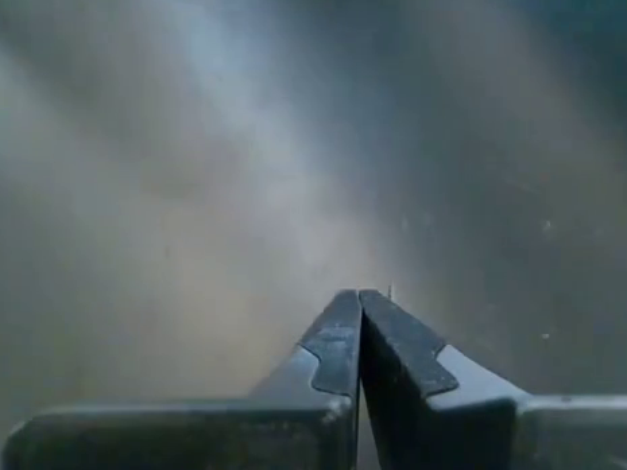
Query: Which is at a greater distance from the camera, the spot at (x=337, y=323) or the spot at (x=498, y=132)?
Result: The spot at (x=498, y=132)
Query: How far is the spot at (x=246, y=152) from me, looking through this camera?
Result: 19.1 cm
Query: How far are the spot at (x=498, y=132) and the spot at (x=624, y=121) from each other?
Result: 4.6 cm
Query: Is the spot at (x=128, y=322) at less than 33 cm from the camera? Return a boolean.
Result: True
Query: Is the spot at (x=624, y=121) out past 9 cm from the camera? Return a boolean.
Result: True
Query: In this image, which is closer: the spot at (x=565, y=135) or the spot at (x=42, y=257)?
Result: The spot at (x=565, y=135)
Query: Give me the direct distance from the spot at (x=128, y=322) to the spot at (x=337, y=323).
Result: 12.2 cm
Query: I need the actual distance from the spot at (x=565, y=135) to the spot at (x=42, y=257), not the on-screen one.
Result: 22.3 cm
